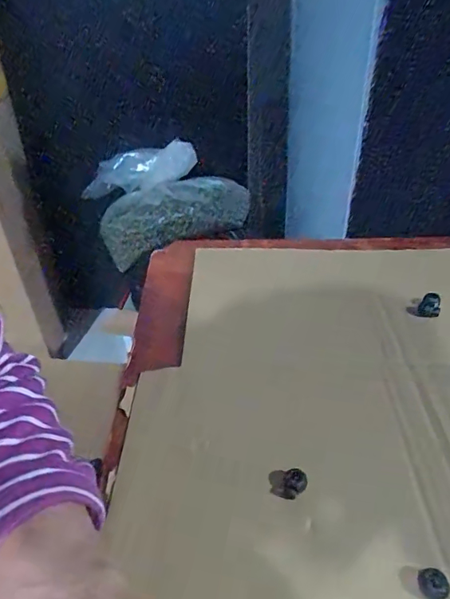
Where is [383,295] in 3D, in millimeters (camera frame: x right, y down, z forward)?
(158, -4, 467)

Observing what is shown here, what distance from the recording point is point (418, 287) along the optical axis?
46.8cm

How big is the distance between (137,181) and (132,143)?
7.9 centimetres

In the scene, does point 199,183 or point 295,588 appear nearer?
point 295,588

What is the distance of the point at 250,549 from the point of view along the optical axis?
0.278 metres

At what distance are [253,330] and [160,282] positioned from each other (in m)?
0.126

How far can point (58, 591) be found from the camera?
0.177 m

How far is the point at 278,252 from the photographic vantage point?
53.2cm

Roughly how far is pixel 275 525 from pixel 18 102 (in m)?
0.926

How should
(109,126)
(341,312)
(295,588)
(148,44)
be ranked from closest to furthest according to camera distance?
(295,588) → (341,312) → (148,44) → (109,126)

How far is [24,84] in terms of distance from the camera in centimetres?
88.3

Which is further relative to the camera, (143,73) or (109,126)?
(109,126)

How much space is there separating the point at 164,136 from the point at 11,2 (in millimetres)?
317

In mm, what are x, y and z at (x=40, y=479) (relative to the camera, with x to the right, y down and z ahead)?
(-89, 87, 225)

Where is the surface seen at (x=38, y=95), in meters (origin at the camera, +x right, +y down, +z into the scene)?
(-0.350, -0.383, 0.877)

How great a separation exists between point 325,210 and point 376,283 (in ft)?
1.360

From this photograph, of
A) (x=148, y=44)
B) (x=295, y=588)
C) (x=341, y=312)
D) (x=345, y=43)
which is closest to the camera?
(x=295, y=588)

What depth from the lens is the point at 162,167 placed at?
942 millimetres

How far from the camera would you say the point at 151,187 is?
96.2cm

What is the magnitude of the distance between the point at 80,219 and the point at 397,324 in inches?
26.85

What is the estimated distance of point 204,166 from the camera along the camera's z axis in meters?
0.978

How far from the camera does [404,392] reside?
0.405 meters

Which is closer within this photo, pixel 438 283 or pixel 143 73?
pixel 438 283
